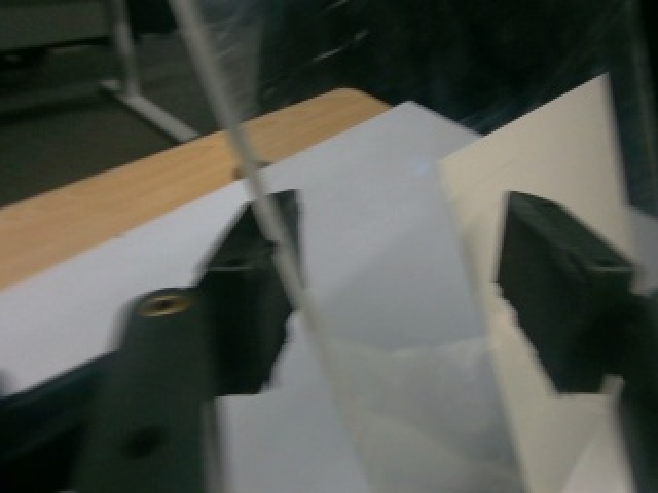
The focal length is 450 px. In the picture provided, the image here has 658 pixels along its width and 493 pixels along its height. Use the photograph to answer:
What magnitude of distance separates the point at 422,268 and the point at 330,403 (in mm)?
143

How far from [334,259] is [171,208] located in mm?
147

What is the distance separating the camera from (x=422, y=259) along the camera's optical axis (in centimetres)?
36.4

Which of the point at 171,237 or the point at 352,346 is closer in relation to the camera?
the point at 352,346

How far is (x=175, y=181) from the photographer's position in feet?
1.364

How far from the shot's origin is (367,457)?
0.787ft

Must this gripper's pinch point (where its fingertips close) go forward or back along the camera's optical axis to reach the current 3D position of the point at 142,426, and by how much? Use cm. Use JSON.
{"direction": "back", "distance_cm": 5.4}

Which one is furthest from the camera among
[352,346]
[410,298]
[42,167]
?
[42,167]

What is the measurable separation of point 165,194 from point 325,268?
16.3cm

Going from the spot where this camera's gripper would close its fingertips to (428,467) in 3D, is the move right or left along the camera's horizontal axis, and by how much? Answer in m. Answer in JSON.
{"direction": "right", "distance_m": 0.040}

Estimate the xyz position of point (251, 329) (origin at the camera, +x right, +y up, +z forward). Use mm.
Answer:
(-13, -14, 79)

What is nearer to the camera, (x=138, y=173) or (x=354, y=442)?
(x=354, y=442)

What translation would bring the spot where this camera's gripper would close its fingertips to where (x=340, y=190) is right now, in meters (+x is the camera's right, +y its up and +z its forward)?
(-0.004, 0.048, 0.309)

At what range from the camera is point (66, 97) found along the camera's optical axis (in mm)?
1689

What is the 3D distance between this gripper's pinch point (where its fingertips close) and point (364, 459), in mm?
178

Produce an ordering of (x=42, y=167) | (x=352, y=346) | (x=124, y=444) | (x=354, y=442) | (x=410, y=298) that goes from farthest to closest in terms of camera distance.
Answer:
1. (x=42, y=167)
2. (x=410, y=298)
3. (x=352, y=346)
4. (x=354, y=442)
5. (x=124, y=444)

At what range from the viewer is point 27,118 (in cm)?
155.9

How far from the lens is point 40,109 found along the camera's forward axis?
1.603 metres

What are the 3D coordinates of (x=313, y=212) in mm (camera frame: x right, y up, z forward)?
(-12, 29, 386)

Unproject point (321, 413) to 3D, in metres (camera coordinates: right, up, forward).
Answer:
(-0.004, -0.095, 0.255)

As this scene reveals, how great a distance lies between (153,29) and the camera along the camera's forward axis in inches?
84.19

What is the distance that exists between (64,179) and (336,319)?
4.340ft

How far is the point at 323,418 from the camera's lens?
0.833 feet

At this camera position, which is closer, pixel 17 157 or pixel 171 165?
pixel 171 165

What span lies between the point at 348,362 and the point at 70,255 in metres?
0.211

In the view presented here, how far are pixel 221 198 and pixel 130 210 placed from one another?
0.072 metres

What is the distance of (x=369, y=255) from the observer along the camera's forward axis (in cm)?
35.8
